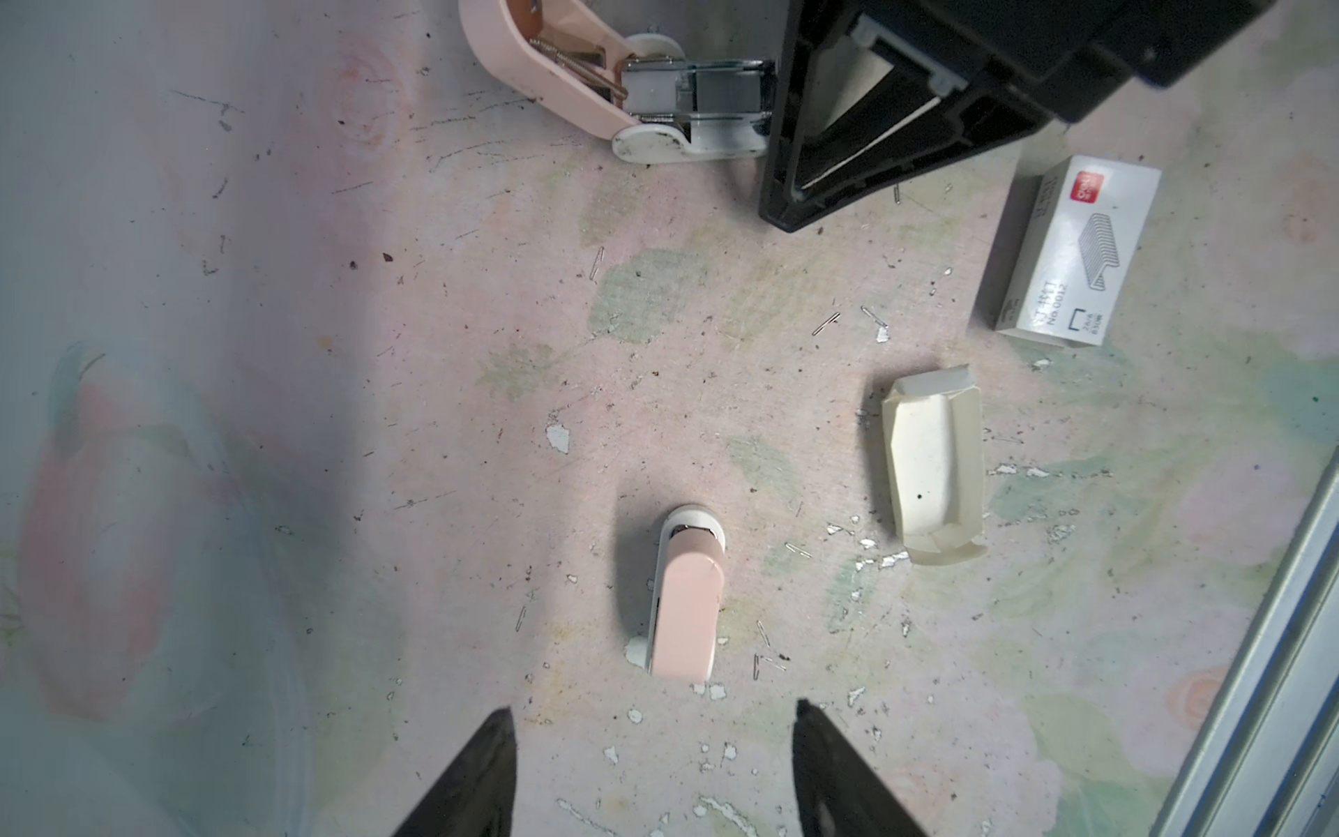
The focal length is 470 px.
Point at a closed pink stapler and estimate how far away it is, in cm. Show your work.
Pixel: (687, 598)
Edge pixels: (653, 589), (722, 598)
Size in the image = sqrt((722 - 653)^2 + (598 - 589)^2) = 70 px
Actual size ≈ 2.7 cm
Depth = focal length * actual size / size in the image = 470 * 2.7 / 70 = 18.1 cm
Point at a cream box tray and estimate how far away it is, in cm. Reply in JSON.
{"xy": [935, 464], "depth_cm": 18.6}
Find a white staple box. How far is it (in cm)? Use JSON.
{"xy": [1072, 250], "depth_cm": 16.3}
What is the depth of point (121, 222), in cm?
19.2
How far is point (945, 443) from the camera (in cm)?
18.2
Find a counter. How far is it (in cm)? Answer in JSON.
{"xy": [363, 326], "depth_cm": 19.6}
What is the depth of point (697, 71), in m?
0.16
